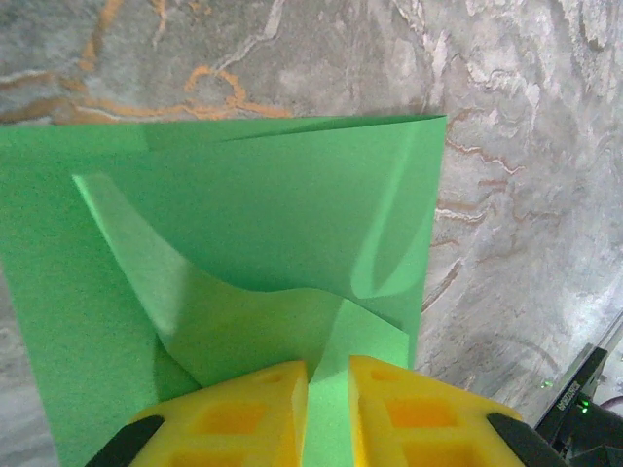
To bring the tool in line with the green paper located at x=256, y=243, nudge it left.
